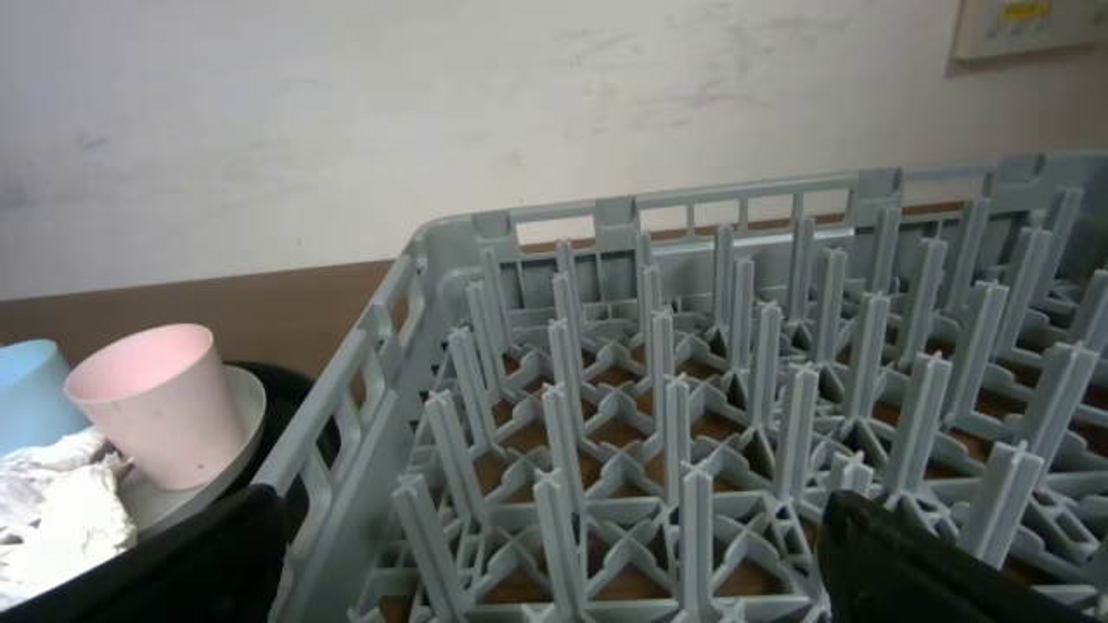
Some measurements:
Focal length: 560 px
Q1. Horizontal direction for moving the crumpled white tissue to the plate at (250,407)? (left/right)
(a) right (b) left
A1. a

Q2. For reaching the crumpled white tissue, does the smooth tapered pale-pink cup go up or down in the picture?
(a) down (b) up
A2. a

Q3. Which way sideways should the smooth tapered pale-pink cup move so that it sits halfway across the photo horizontally?
(a) right (b) left
A3. a

Q4. Relative to the photo, should the plate at (250,407) be pushed down or up so it arrives at the crumpled white tissue?
(a) up (b) down
A4. b

